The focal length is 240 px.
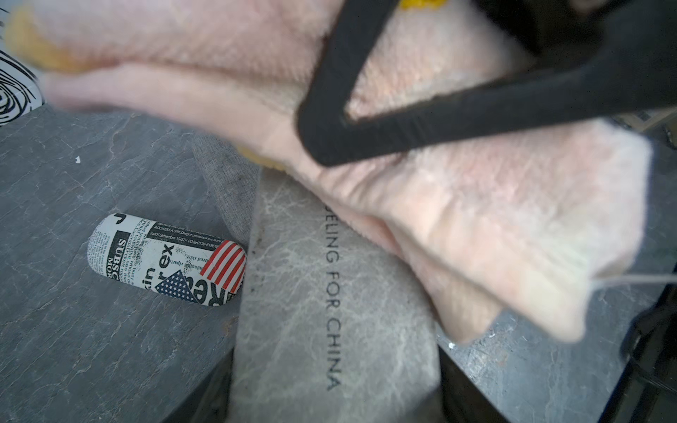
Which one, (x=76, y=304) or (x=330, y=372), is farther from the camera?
(x=76, y=304)

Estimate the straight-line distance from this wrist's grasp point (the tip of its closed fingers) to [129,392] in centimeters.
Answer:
24.2

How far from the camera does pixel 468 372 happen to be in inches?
8.36

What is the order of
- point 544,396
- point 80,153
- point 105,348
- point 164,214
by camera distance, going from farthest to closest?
point 80,153, point 164,214, point 105,348, point 544,396

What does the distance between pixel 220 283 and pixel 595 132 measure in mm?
246

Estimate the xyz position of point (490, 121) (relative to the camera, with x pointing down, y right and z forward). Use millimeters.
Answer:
(-20, 35, 54)

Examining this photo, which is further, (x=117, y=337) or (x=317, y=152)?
(x=117, y=337)

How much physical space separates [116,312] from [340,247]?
0.28 m

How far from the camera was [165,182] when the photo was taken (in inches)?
11.63

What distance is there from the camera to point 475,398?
0.223ft

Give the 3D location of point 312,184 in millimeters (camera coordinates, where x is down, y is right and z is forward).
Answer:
(-9, -8, 77)

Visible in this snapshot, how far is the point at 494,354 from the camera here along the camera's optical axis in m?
0.22

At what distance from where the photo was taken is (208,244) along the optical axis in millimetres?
227

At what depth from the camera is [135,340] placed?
22.8 centimetres

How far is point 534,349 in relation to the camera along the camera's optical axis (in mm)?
218

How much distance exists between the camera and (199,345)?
225 mm

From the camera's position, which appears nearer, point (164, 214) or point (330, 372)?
point (330, 372)

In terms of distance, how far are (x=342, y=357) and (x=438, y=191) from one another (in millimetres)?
56

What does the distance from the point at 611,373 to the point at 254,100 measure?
0.34 meters

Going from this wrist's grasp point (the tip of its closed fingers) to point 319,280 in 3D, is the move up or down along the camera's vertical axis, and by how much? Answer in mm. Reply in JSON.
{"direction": "up", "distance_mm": 28}

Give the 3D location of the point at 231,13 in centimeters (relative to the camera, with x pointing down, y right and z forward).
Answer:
(-4.2, -2.4, 5.3)

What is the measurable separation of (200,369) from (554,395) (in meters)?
0.32

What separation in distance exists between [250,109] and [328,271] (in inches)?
2.15

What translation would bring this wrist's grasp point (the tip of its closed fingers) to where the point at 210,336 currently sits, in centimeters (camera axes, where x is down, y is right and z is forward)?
(6.0, -12.2, 13.3)

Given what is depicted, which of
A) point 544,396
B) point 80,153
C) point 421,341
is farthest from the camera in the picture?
point 80,153

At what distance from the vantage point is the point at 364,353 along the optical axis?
0.249 feet

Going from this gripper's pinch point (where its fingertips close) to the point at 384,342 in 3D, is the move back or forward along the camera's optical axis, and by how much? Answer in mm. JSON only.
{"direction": "back", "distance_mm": 18}
